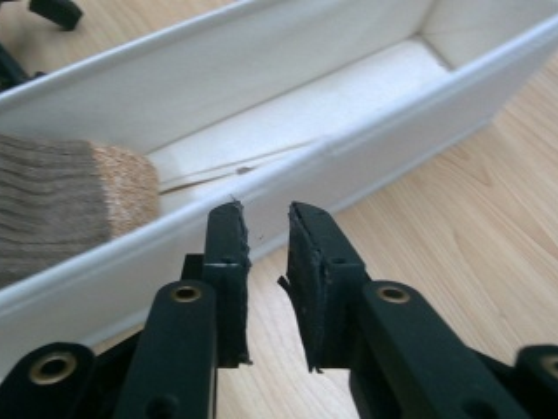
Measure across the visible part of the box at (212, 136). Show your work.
True size ≈ 14.4 cm
Opposite edges: (169, 28), (260, 255)
Apparent size = √((260 - 169)² + (255 - 28)²) = 245 px
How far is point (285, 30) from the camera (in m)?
0.245
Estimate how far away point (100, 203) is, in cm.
19.7
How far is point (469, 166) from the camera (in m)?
0.285
